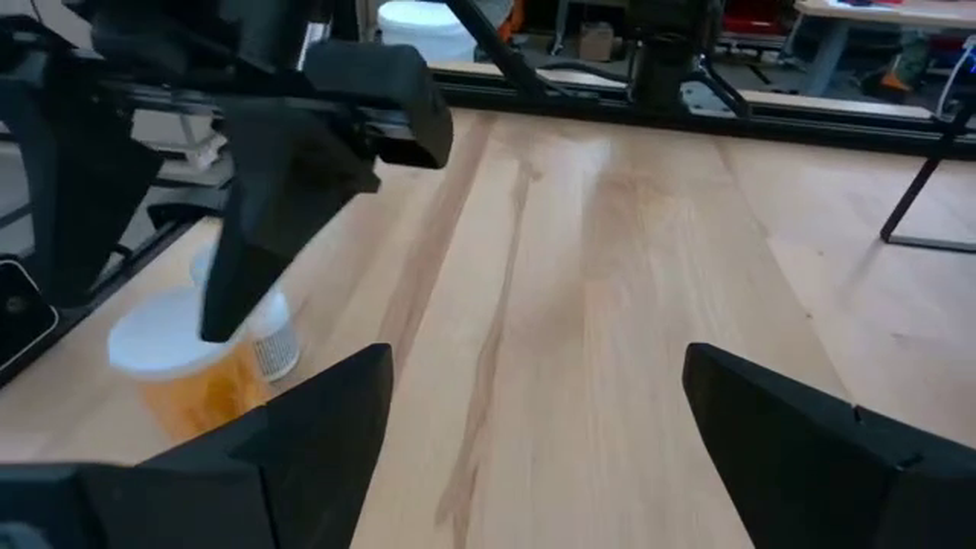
forward distance from the gripper tips along the gripper's pointing direction to the white bottle @ (x=272, y=334): 4.2 inches
the white bottle @ (x=272, y=334) sideways correction: left by 4.4 inches
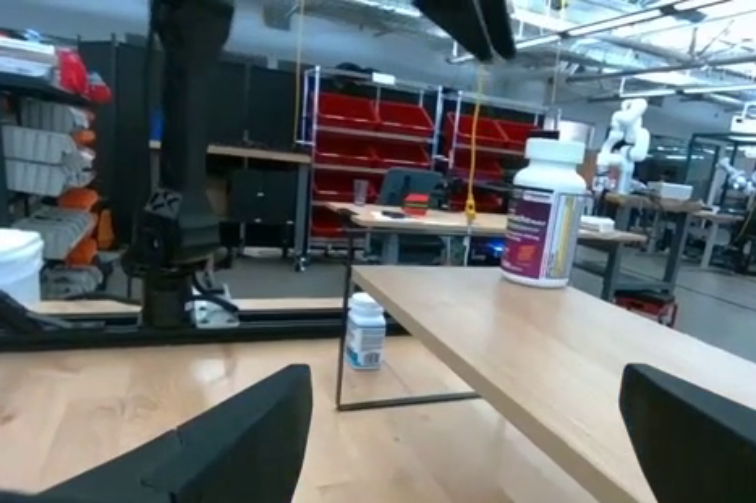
forward distance from the gripper tips along the gripper's pointing direction to the white cap @ (x=551, y=151): 14.9 inches
the white cap @ (x=551, y=151) sideways correction: right by 4.3 inches
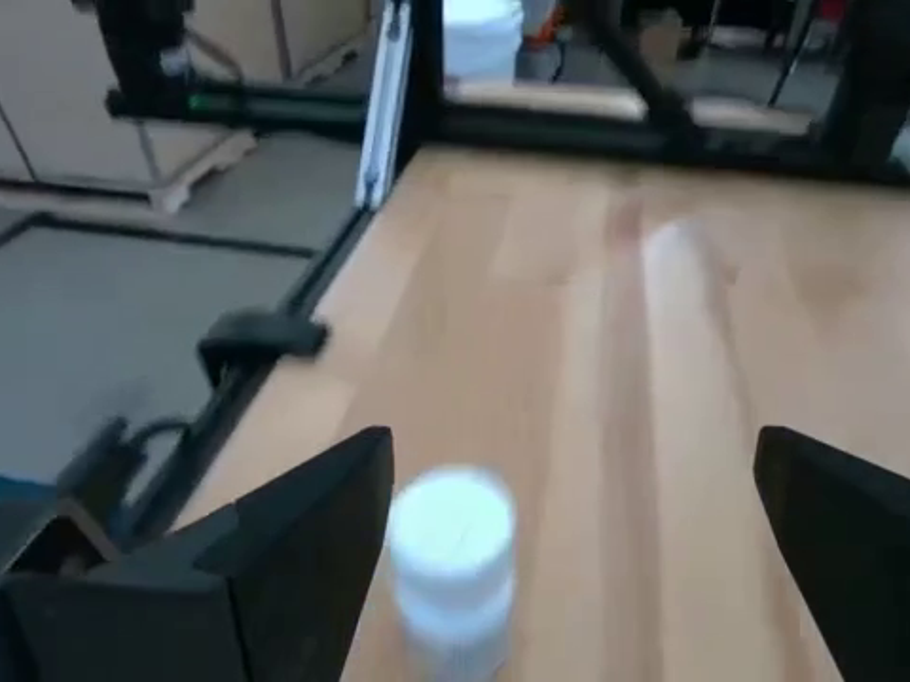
forward distance from the gripper tips along the gripper's pointing direction to the white bottle @ (x=450, y=537): 1.3 inches
the white bottle @ (x=450, y=537) sideways correction: left by 1.1 inches
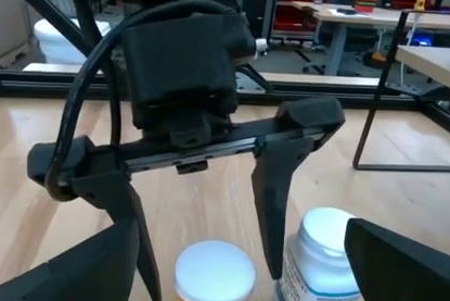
forward distance from the gripper tips along the gripper's pointing direction to the white bottle @ (x=318, y=293): 2.6 inches
the white bottle @ (x=318, y=293) sideways correction: right by 2.1 inches
